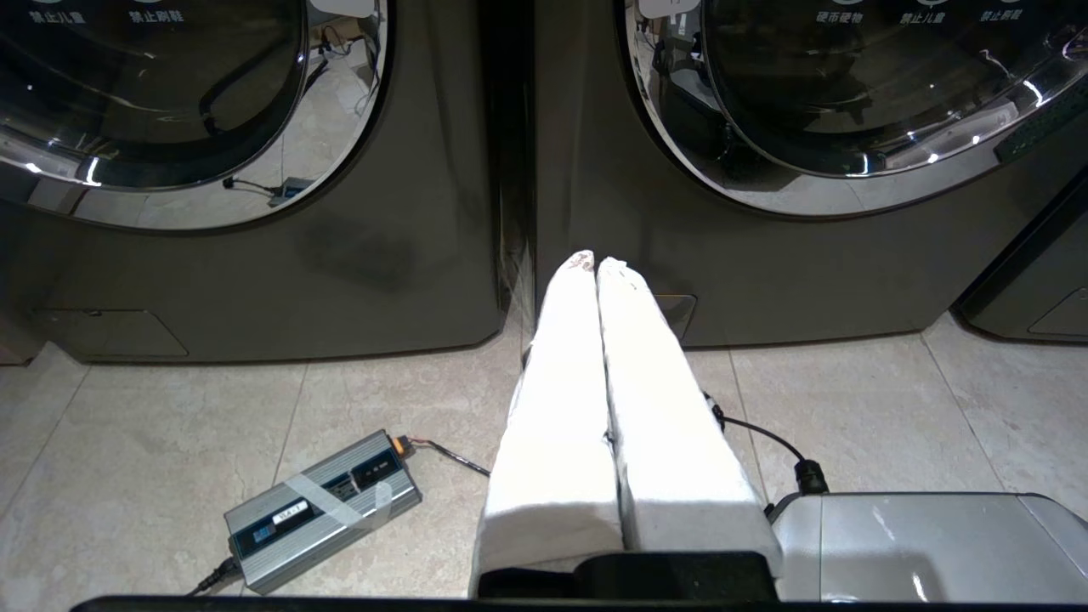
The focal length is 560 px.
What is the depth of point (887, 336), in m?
0.919
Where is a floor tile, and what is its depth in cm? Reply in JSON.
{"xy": [852, 398], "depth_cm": 84.8}
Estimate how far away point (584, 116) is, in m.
0.549
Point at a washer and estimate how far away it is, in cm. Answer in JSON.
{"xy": [806, 151], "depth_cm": 59.2}
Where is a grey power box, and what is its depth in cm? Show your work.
Position in the image: (330, 504)
Edge pixels: (299, 474), (339, 549)
Size in pixels = sqrt((339 - 299)**2 + (549 - 474)**2) = 85 px
Real size ~ 10.5 cm
Distance = focal length * real size / size in pixels = 560 * 10.5 / 85 = 69.2 cm
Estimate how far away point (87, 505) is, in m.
0.725
